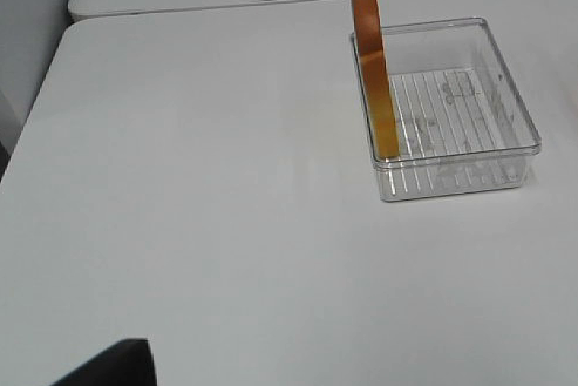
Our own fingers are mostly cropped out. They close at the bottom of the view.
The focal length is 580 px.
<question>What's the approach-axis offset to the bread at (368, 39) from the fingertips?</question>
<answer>Approx. 36.3cm.</answer>
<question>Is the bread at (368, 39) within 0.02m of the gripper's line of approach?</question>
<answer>no</answer>
